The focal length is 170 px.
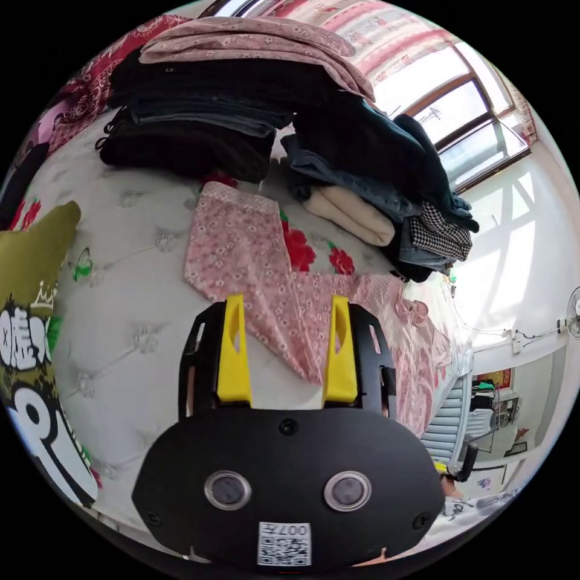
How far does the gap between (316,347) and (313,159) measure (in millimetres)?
386

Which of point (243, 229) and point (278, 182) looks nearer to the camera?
point (243, 229)

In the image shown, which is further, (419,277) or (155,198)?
(419,277)

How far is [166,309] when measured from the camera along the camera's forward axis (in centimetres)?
21.6

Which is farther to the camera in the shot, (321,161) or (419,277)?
(419,277)

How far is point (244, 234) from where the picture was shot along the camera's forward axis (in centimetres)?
32.1

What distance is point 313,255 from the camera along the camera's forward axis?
40.3 centimetres

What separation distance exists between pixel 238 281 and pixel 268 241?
11.4 centimetres

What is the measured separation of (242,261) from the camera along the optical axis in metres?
0.298

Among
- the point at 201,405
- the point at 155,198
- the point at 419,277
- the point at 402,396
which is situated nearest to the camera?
the point at 201,405

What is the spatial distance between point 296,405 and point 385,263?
57.4 cm

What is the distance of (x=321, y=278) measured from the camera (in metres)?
0.392

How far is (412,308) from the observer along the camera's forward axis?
53.9 centimetres

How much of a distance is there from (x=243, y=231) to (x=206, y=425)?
33.2 cm

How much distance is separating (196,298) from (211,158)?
333 millimetres

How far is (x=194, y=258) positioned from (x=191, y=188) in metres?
0.185

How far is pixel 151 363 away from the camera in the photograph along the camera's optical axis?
18.1 cm

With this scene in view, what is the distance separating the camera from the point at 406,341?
470 millimetres

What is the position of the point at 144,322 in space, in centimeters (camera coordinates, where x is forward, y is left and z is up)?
(19.3, 21.5, -4.0)

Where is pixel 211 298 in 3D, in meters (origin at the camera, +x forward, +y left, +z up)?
(0.252, 0.126, -0.005)

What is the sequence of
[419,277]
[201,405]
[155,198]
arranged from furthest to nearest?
1. [419,277]
2. [155,198]
3. [201,405]

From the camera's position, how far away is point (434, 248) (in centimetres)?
45.0

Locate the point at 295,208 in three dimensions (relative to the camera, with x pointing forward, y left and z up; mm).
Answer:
(429, -10, 236)
